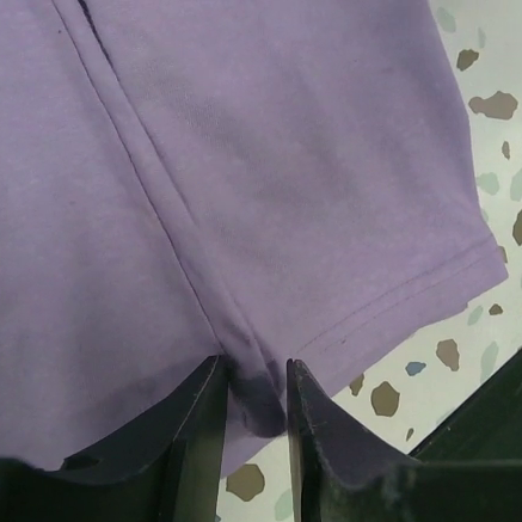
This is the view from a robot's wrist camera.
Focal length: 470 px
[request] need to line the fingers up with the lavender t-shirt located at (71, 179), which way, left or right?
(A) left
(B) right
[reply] A
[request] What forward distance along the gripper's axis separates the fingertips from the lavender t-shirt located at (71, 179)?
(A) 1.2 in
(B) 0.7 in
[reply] A
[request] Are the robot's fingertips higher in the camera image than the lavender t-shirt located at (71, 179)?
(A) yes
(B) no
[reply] B
